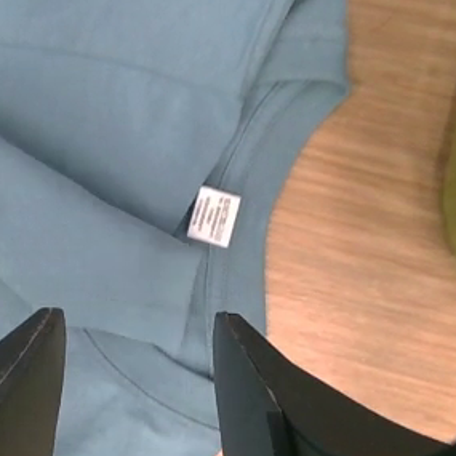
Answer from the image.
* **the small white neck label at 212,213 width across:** 2.2 cm
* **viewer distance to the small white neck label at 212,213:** 30.5 cm
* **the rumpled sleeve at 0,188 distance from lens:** 31.1 cm
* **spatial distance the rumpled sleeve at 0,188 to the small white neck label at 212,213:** 10.5 cm
